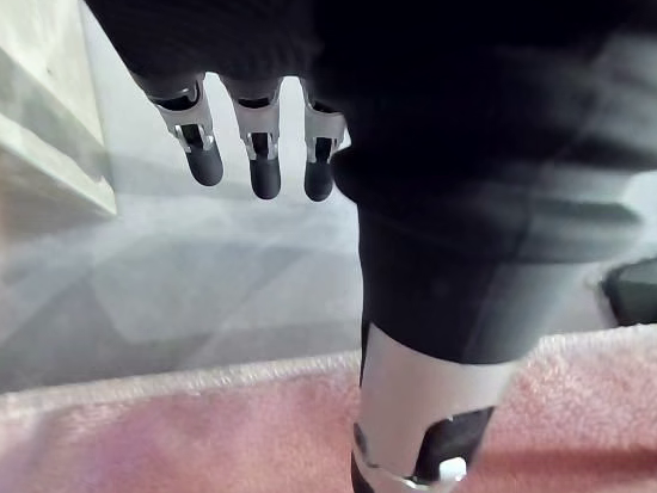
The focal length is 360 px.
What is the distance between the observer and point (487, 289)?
0.06 meters

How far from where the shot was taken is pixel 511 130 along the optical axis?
0.05 m

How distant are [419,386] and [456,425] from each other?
0.039 feet

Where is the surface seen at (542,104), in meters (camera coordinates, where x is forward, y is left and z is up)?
(0.046, -0.028, 0.018)

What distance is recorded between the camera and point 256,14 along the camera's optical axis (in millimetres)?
65

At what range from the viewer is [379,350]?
7.1 cm

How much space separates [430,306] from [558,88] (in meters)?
0.04

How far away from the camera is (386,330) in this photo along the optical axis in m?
0.07

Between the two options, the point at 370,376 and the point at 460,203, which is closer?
the point at 460,203

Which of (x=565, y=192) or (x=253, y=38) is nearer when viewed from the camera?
(x=565, y=192)

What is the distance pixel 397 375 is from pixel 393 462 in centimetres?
2.2

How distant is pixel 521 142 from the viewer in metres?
0.05

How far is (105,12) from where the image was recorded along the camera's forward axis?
0.07 metres

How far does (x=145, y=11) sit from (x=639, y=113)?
0.09 meters

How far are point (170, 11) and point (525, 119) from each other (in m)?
0.07

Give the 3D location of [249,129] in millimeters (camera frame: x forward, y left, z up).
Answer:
(143, 32, 47)

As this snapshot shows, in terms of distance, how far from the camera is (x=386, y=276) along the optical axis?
2.48 inches

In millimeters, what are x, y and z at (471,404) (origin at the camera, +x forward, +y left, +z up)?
(68, -27, -30)

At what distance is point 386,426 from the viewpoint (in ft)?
0.25
